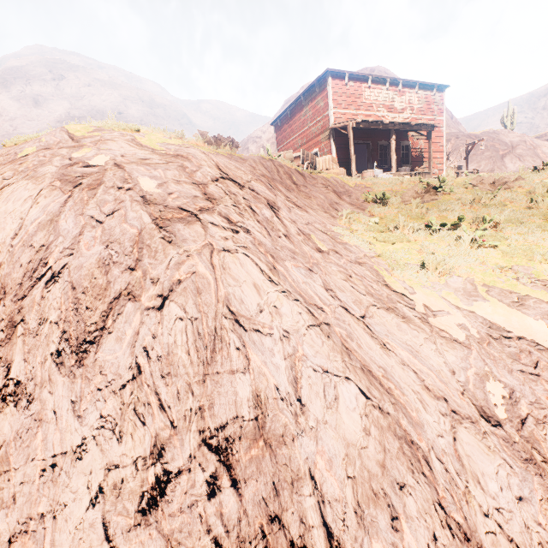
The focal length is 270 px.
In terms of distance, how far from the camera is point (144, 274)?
2363 mm

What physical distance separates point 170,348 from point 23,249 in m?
1.82

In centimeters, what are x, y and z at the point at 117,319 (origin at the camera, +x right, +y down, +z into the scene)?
(-125, 37, 219)

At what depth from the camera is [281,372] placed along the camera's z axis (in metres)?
2.15

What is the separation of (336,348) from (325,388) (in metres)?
0.39

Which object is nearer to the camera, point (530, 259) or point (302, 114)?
point (530, 259)

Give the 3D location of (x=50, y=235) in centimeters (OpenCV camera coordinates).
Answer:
(-212, -36, 259)

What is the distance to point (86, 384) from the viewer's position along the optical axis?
6.61 ft

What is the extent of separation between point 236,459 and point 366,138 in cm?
1964

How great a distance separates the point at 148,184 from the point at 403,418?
3493mm

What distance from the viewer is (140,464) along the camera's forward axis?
1835mm

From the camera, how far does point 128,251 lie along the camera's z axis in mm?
2467

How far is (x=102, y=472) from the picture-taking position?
5.98 feet

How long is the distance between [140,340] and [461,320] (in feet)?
12.1

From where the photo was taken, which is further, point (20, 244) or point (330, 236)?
point (330, 236)

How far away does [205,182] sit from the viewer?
3.65 metres

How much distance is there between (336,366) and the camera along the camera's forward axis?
2.35 meters

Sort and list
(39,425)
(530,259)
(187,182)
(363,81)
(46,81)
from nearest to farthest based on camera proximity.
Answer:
(39,425) < (187,182) < (530,259) < (363,81) < (46,81)

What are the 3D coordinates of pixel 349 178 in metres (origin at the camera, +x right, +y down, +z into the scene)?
(2.93, -3.69, 10.58)

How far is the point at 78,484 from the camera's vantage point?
5.97 ft

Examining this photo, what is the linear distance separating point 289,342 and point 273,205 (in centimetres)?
266

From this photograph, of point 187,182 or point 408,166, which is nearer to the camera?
point 187,182

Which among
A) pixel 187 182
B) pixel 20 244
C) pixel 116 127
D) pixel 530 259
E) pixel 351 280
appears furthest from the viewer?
pixel 116 127
